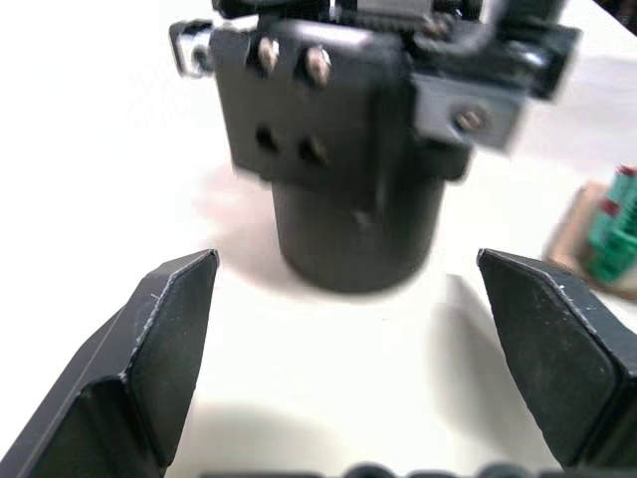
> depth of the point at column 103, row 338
I'd say 0.063 m.
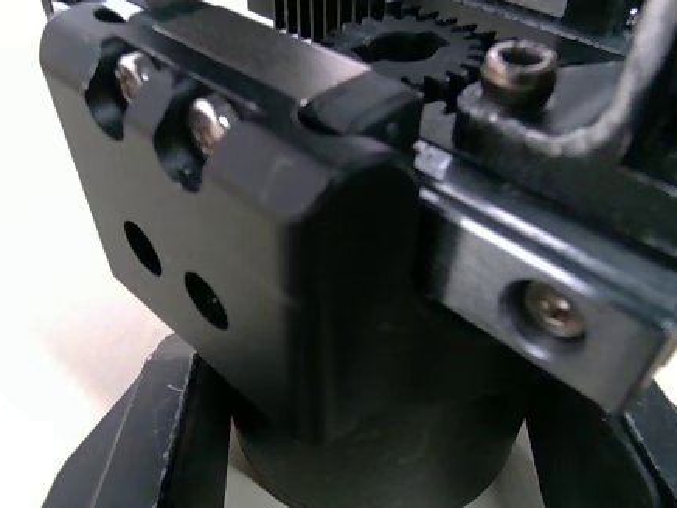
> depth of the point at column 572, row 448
I'd say 0.072 m.
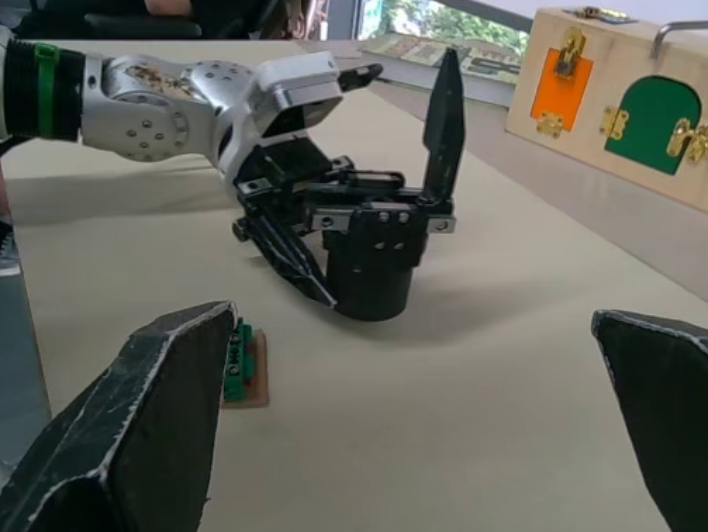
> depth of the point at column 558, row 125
I'd say 0.562 m.
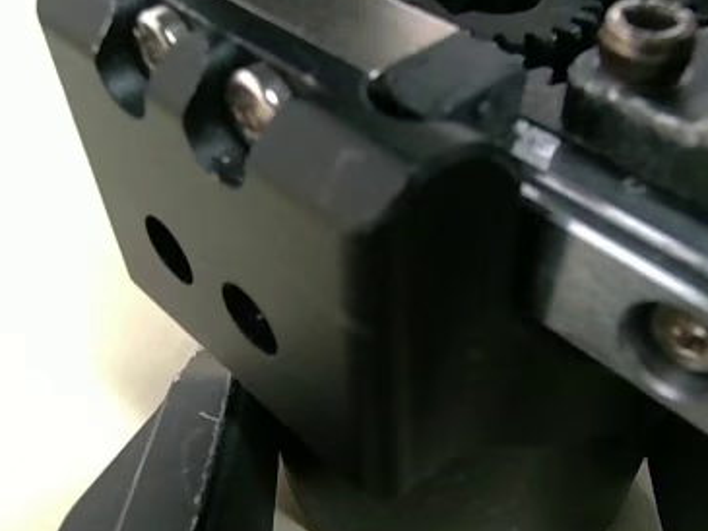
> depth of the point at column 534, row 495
I'd say 0.069 m.
